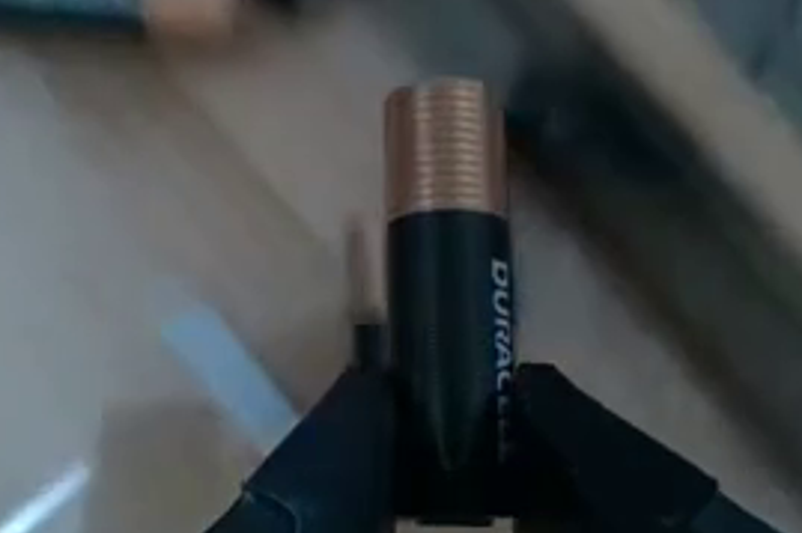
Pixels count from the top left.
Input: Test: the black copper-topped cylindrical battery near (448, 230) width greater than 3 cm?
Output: No.
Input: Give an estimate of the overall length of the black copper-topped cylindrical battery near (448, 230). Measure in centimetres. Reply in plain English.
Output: Roughly 4.8 cm at its longest.
